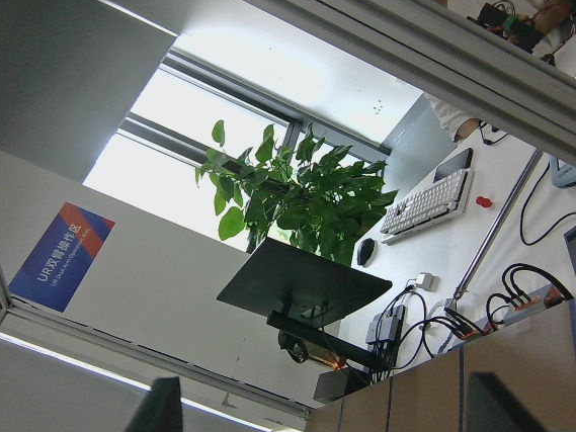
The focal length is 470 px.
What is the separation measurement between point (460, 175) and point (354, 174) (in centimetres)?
192.1

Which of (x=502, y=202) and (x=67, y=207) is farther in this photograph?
(x=67, y=207)

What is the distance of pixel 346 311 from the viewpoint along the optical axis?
4.018 feet

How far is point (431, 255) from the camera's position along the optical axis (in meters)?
1.24

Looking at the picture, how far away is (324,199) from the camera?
3.12 metres

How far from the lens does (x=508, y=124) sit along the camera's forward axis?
428 mm

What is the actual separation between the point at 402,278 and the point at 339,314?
0.23m

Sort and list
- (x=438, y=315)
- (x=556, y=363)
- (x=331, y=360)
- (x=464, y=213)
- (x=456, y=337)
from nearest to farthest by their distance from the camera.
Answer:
(x=556, y=363), (x=456, y=337), (x=438, y=315), (x=464, y=213), (x=331, y=360)

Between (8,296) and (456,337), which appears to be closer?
(456,337)

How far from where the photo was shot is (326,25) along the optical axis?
395 millimetres

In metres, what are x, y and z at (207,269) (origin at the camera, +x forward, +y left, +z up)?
(2.771, 0.476, -0.316)

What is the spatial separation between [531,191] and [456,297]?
0.887 feet

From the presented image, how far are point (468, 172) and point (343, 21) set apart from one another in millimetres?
928

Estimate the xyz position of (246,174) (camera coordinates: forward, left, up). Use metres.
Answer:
(3.121, 0.275, 0.276)

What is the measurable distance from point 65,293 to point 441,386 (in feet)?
6.93

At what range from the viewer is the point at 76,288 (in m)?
2.45

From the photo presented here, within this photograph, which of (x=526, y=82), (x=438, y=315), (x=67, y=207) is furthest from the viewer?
(x=67, y=207)

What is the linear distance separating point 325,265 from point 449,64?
0.71 metres

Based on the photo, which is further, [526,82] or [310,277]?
[310,277]

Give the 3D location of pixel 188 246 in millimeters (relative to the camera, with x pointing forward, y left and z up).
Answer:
(2810, 592, -181)

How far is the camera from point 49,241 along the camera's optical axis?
2527mm

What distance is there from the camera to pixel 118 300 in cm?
249.4

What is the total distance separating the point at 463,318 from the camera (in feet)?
3.02
